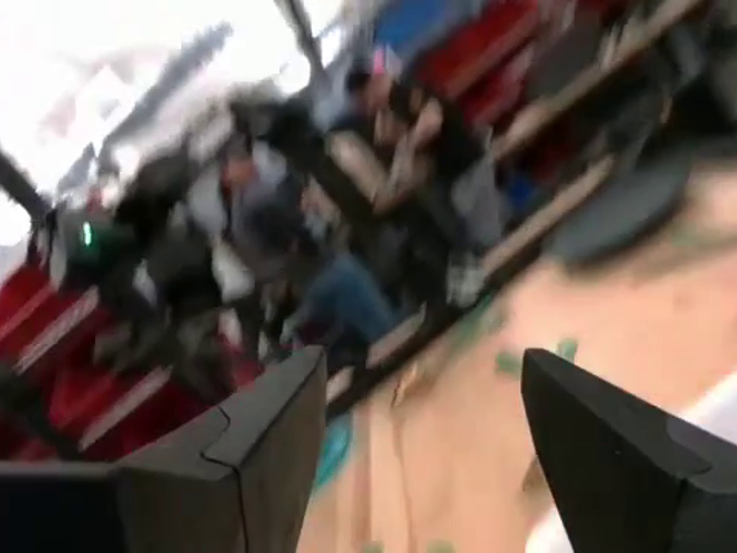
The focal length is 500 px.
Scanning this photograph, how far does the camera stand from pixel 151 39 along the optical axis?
11.683 ft

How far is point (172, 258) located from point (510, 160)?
3.281 metres

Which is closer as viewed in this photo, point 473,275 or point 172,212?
point 172,212

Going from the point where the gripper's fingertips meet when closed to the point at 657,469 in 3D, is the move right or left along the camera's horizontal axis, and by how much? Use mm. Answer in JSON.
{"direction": "right", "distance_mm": 24}

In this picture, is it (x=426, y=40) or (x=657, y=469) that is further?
(x=426, y=40)

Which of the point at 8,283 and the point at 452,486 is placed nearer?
the point at 452,486

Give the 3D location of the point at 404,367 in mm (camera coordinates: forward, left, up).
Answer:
(762, -56, -140)

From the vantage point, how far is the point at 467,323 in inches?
28.67

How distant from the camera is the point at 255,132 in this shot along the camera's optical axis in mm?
687

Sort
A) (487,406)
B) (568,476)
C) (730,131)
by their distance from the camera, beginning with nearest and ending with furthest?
(568,476), (487,406), (730,131)

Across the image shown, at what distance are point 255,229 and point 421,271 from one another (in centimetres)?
182.0

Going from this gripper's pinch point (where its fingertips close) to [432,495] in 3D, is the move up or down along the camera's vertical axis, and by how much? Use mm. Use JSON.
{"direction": "down", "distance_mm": 176}

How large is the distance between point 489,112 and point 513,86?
0.258 m

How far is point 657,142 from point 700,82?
2063 mm

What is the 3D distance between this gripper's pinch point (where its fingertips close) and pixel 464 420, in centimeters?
42.5

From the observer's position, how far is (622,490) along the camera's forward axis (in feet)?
0.228

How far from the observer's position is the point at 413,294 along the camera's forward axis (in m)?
0.760

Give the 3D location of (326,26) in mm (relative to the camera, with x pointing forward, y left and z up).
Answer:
(3821, 322, 1912)

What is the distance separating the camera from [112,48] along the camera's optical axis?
3.484 metres

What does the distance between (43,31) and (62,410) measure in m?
2.811

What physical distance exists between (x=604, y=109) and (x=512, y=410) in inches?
132.50

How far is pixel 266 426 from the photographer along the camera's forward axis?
68 millimetres

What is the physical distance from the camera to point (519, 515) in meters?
0.348

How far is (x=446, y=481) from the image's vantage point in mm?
442

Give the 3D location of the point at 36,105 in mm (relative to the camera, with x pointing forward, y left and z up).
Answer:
(3394, 2243, 1156)

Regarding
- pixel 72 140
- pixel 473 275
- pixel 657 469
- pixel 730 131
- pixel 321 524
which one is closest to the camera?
pixel 657 469

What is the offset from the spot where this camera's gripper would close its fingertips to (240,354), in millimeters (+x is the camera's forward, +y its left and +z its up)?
(348, 130, -52)
